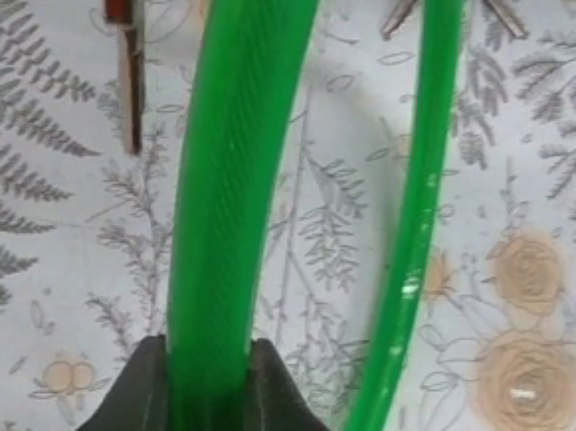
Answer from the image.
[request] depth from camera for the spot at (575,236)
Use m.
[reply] Approximately 0.327 metres.
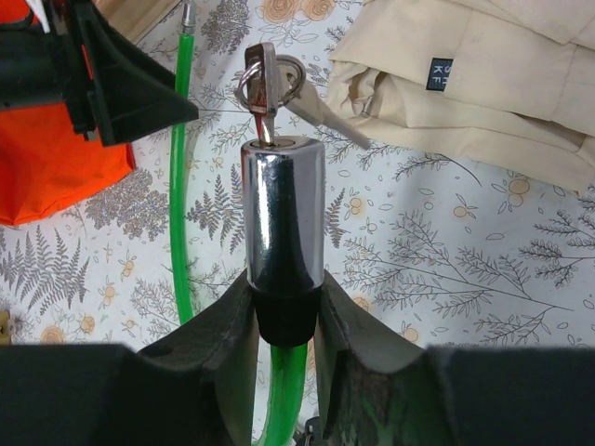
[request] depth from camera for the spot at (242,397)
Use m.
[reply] Approximately 0.096 metres.
